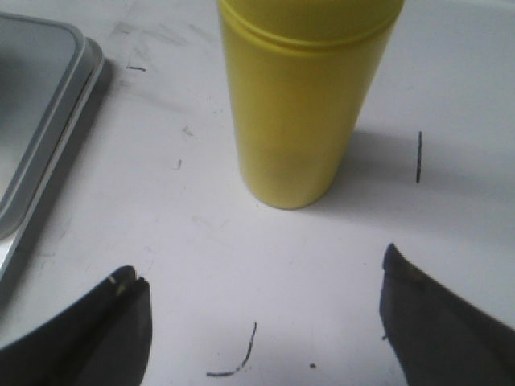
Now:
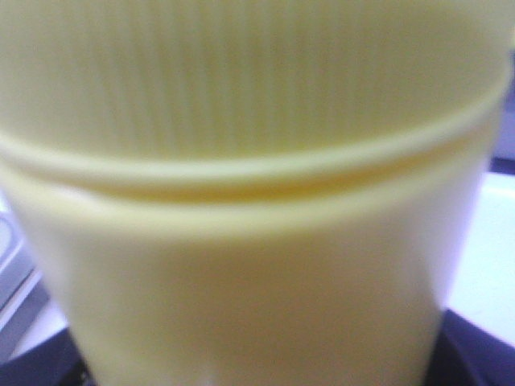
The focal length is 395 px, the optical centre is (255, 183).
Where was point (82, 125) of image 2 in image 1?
out of view
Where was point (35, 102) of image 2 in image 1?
out of view
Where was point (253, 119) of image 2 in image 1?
out of view
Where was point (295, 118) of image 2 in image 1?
out of view
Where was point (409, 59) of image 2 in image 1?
out of view
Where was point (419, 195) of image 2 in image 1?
out of view
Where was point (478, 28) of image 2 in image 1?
out of view
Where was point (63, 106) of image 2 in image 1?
out of view
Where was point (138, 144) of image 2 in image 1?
out of view
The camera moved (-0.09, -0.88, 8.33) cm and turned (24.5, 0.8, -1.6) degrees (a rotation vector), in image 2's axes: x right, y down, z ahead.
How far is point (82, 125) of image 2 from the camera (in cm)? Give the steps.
Same point in image 1: out of view, so can't triangulate
Estimated depth: about 35.2 cm
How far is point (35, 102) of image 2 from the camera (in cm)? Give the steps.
Same point in image 1: out of view, so can't triangulate
Estimated depth: about 33.9 cm
